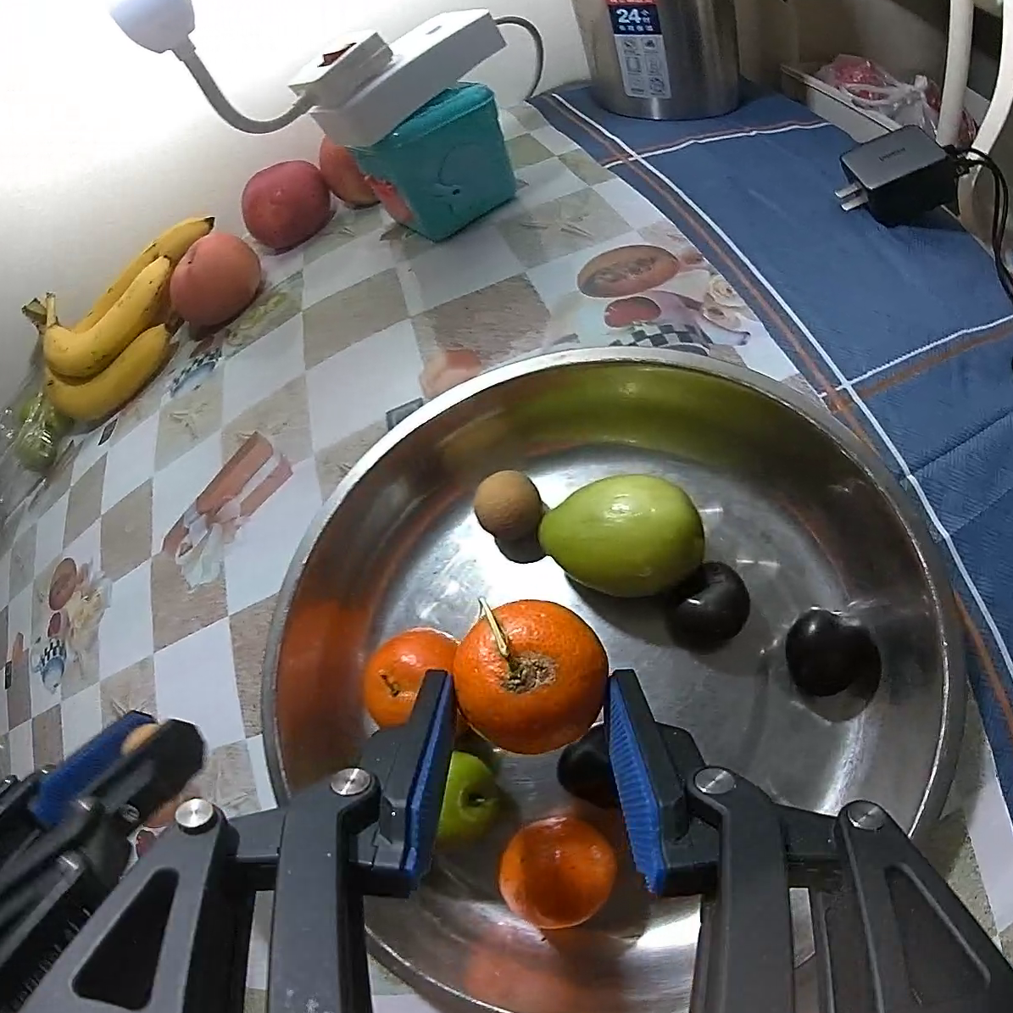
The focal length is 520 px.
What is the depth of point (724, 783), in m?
0.077
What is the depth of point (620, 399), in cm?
18.7
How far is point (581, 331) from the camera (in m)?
0.226
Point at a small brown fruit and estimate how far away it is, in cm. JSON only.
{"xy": [506, 498], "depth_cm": 18.5}
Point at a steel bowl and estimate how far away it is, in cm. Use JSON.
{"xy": [798, 502], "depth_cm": 16.8}
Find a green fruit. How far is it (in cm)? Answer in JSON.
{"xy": [628, 537], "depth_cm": 15.3}
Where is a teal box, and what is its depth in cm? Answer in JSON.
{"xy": [440, 169], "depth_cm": 23.7}
